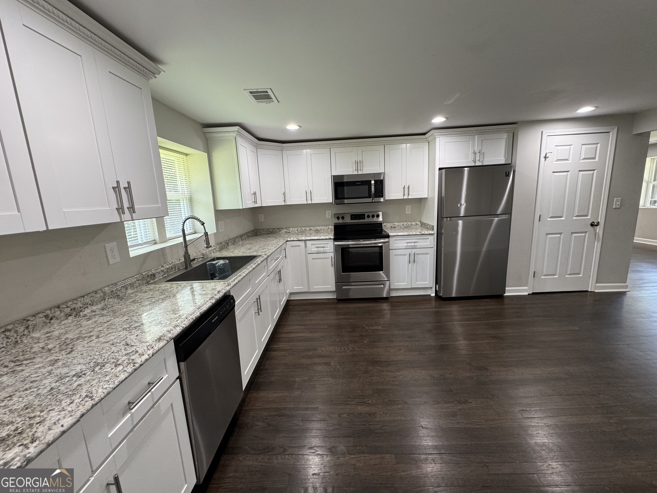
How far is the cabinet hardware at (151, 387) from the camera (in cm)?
95.4
